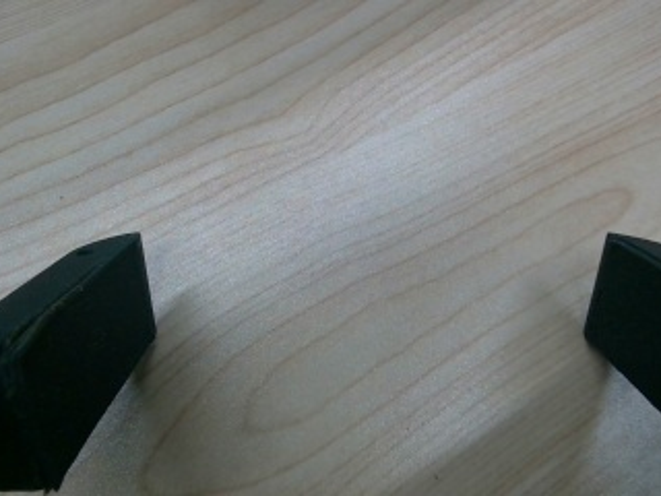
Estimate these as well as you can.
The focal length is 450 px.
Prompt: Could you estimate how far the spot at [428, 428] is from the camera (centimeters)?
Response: 9.6 cm

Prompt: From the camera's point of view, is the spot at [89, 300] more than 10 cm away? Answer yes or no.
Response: no

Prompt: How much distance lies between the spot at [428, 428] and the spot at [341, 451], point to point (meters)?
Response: 0.019 m

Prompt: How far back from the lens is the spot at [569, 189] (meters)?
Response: 0.122 m

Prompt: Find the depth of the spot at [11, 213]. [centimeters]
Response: 11.8 cm

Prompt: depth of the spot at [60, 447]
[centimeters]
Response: 6.4 cm

